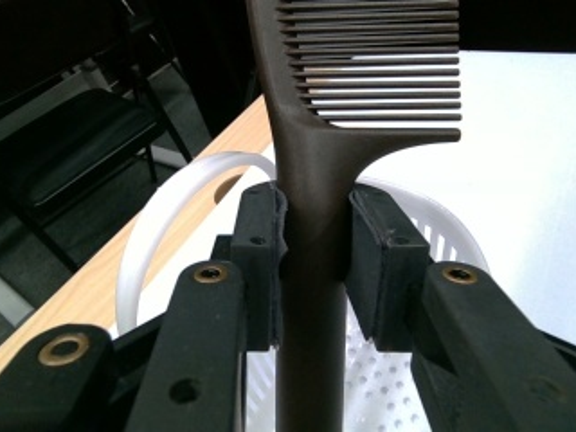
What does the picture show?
A black robot gripper holds a dark brown comb by its handle above a white plastic basket on a table, with a dark chair in the background.
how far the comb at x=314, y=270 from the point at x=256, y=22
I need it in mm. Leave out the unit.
65
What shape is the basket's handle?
It is a curved arch.
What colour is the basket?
White
